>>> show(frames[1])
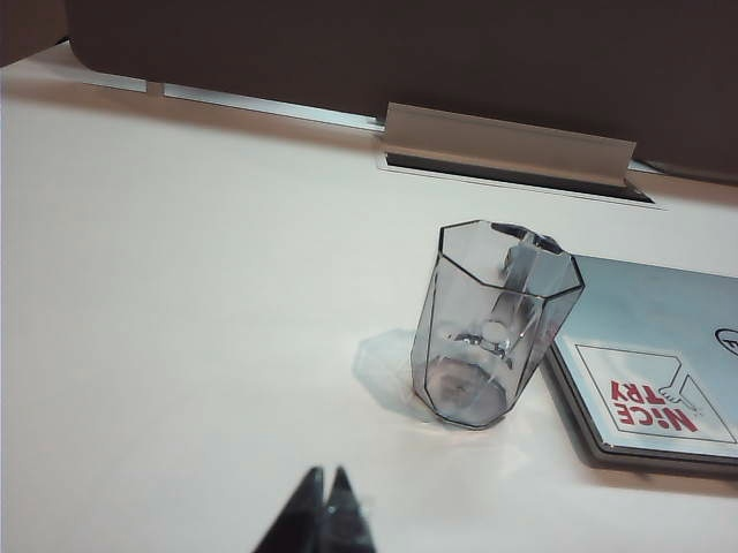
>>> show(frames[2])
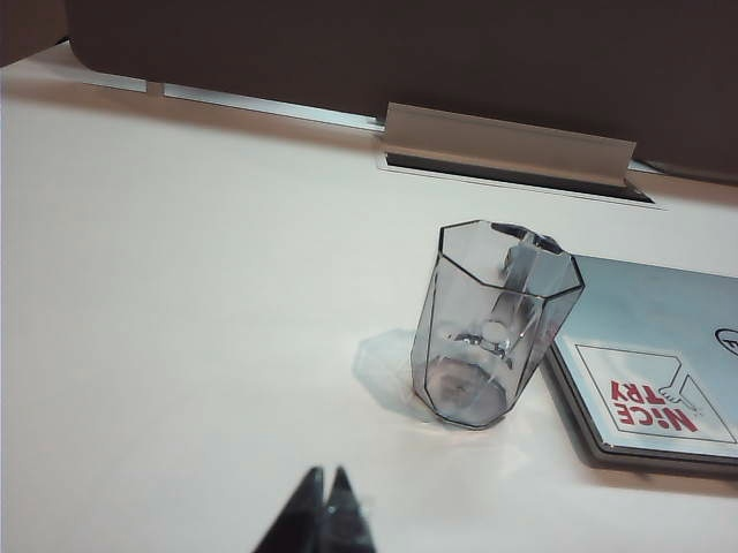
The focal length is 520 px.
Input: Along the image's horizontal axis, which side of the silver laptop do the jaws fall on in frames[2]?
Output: Left
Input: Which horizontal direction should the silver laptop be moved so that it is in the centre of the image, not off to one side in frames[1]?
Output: Left
